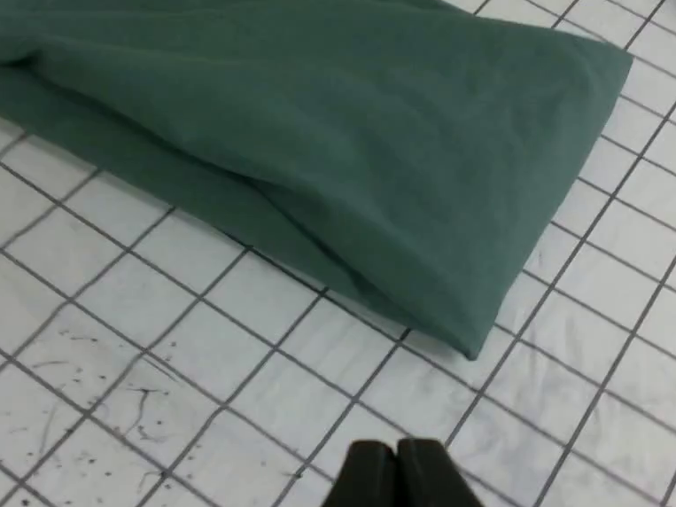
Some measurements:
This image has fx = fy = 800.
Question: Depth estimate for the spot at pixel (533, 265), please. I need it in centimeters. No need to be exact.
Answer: 46 centimeters.

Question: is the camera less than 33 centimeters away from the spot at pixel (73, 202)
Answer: Nope.

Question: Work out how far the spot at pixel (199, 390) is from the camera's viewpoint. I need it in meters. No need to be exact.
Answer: 0.40 meters.

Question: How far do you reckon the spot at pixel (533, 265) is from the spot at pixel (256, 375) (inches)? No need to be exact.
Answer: 7 inches.

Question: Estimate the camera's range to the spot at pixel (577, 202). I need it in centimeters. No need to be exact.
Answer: 49 centimeters.

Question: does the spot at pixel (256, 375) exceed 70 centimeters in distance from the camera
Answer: Nope.

